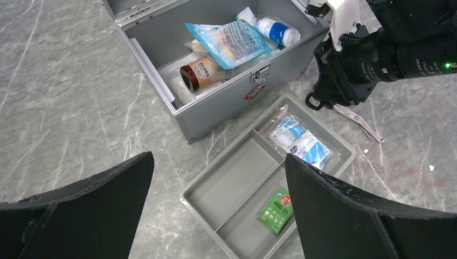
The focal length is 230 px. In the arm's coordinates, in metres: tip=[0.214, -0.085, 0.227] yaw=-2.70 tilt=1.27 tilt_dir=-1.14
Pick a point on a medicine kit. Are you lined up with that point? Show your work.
Medicine kit: at (235, 198)
Where the gripper would land if lowered vertically: (218, 196)
Offset right in the picture: about 0.025 m
Offset up in the picture: about -0.003 m
Picture right, in the arm's axes = (cos(yaw), sin(yaw)) = (cos(-2.70), sin(-2.70)) = (-0.904, -0.427)
Picture up, in the arm's axes = (-sin(yaw), cos(yaw)) = (0.427, -0.904)
Move = offset right * picture right + offset up * picture up = 0.025 * (-0.904, -0.427) + (-0.003) * (0.427, -0.904) = (-0.024, -0.008) m
New position = tip + move = (0.214, -0.085) + (-0.024, -0.008) = (0.190, -0.093) m
Length of the move = sqrt((-0.024)^2 + (-0.008)^2) = 0.025 m
Lined up (within 0.02 m)? 0.025 >= 0.02, so no
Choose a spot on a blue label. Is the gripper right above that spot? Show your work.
Blue label: at (278, 28)
Where the gripper would land if lowered vertically: (218, 196)
Offset right in the picture: about 0.091 m
Offset up in the picture: about 0.258 m
Picture right, in the arm's axes = (cos(yaw), sin(yaw)) = (cos(-2.70), sin(-2.70)) = (-0.904, -0.427)
Picture up, in the arm's axes = (-sin(yaw), cos(yaw)) = (0.427, -0.904)
Move = offset right * picture right + offset up * picture up = 0.091 * (-0.904, -0.427) + 0.258 * (0.427, -0.904) = (0.028, -0.272) m
New position = tip + move = (0.214, -0.085) + (0.028, -0.272) = (0.242, -0.357) m
Length of the move = sqrt(0.028^2 + (-0.272)^2) = 0.273 m
Lined up (within 0.02 m)? 0.273 >= 0.02, so no
